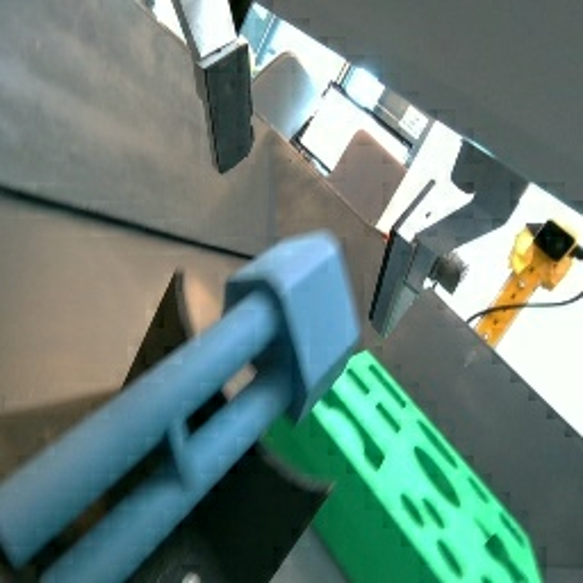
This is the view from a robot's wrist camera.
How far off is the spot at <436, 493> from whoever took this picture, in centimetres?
29.9 cm

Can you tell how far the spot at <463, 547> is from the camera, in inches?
10.4 in

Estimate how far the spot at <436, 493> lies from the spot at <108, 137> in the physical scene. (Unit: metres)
0.397 m

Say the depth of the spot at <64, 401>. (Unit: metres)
0.183 m

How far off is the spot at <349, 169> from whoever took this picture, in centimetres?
142.7 cm

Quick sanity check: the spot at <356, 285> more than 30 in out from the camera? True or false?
False

